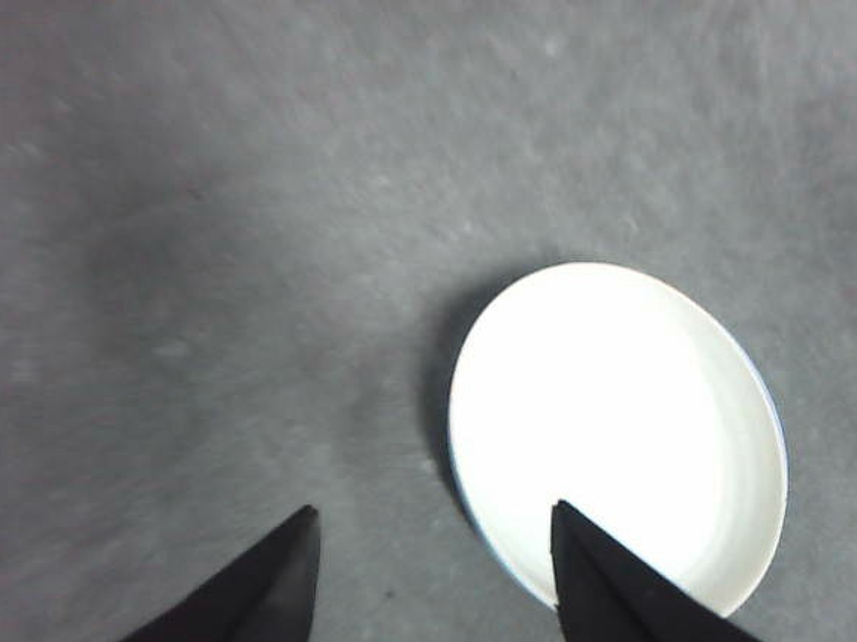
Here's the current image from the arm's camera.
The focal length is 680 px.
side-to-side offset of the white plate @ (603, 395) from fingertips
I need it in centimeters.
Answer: Right 10 centimeters
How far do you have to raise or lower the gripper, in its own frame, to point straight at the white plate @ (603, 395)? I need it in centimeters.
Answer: Down 9 centimeters
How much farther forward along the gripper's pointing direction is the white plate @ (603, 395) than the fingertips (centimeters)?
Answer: 26 centimeters
